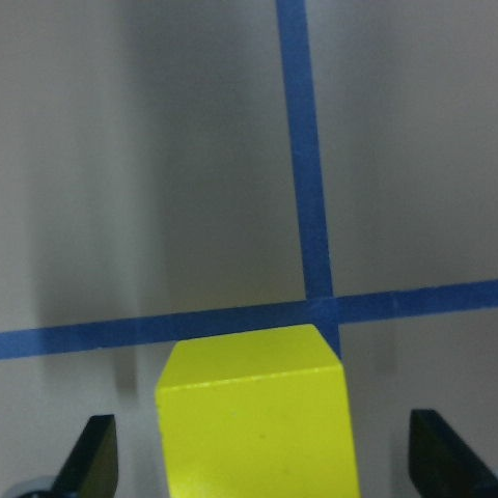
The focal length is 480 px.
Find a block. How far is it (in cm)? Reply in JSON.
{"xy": [252, 415], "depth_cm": 12.4}
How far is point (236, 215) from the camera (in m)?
0.170
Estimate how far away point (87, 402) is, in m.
0.176
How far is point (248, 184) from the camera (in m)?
0.169
